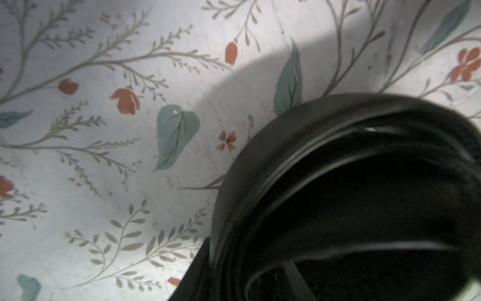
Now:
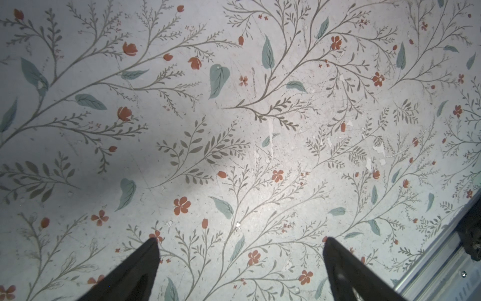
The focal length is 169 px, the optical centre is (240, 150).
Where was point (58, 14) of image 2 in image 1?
out of view
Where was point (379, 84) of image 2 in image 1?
out of view
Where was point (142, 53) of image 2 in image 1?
[14, 77]
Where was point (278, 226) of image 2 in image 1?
out of view
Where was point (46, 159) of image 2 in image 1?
out of view
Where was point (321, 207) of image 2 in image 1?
out of view
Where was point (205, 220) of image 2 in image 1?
out of view
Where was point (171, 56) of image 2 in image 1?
[76, 86]
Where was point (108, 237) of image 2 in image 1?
out of view
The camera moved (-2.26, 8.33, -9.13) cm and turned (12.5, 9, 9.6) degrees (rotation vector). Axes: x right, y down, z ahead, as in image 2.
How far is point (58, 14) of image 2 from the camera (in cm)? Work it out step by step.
In image 1: out of view, so can't triangulate
Depth by eye ≈ 13.4 cm
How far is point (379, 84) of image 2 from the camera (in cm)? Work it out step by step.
In image 1: out of view, so can't triangulate
Depth by eye ≈ 22.0 cm
